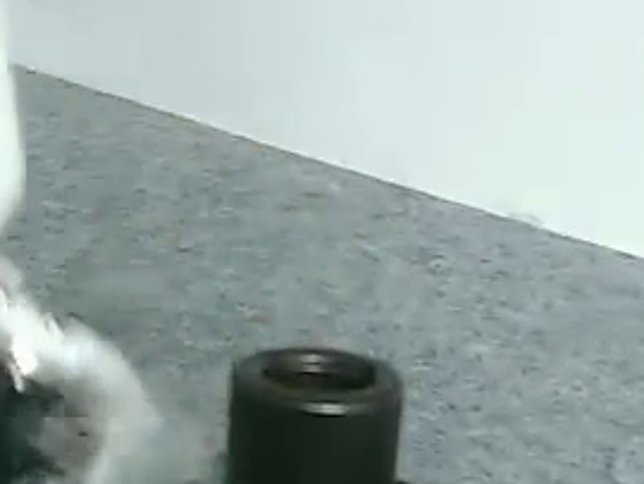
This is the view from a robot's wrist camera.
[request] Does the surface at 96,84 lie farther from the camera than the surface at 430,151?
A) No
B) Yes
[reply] B)
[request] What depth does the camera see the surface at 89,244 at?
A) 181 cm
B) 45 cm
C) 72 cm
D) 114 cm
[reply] B)
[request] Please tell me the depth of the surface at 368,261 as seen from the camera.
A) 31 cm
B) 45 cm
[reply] B)
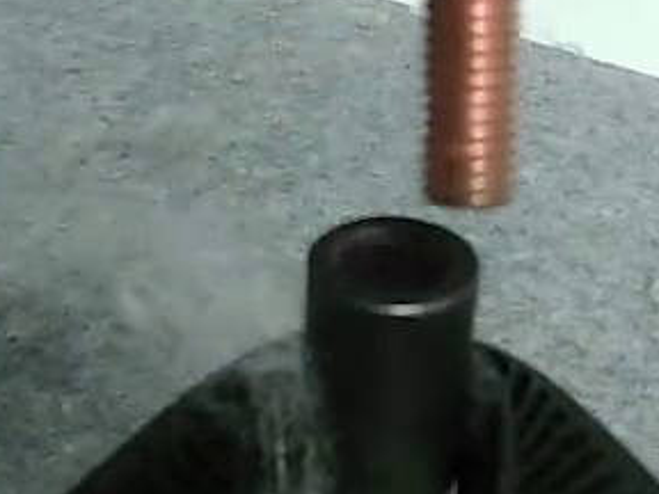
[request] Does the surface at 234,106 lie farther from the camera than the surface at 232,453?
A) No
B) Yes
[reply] B)
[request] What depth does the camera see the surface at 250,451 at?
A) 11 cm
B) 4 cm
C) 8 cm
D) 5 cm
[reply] A)
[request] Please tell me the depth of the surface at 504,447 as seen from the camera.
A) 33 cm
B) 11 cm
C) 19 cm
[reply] B)
